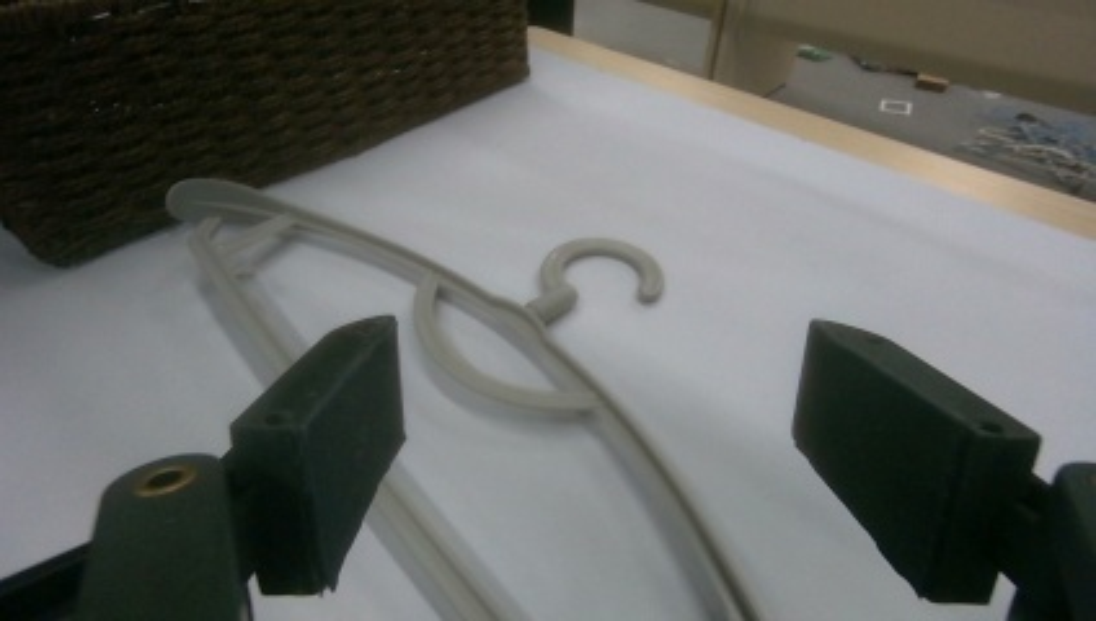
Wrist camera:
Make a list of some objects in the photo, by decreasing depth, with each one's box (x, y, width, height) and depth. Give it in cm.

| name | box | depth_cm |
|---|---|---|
| gray plastic hanger | [168, 179, 592, 442] | 33.5 |
| brown wicker basket | [0, 0, 527, 264] | 29.0 |

